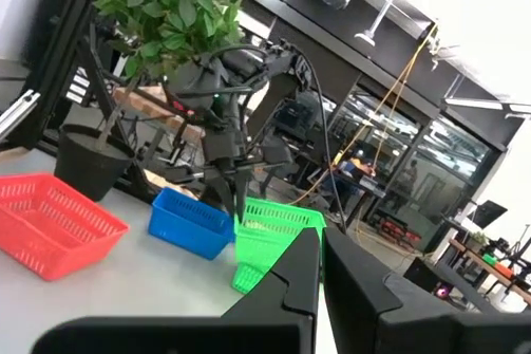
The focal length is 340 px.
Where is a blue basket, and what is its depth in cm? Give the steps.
Location: (187, 223)
Opposite edges: (153, 208), (228, 241)
Apparent size = √((228 − 153)² + (241 − 208)²) = 82 px
True size ≈ 15.2 cm
Distance from the camera = focal length × true size ÷ apparent size = 340 × 15.2 ÷ 82 = 63.0 cm
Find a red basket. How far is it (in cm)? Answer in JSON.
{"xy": [68, 225], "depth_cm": 52.9}
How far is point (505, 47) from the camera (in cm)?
347.8
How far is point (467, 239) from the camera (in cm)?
352.7
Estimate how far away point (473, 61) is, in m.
3.963
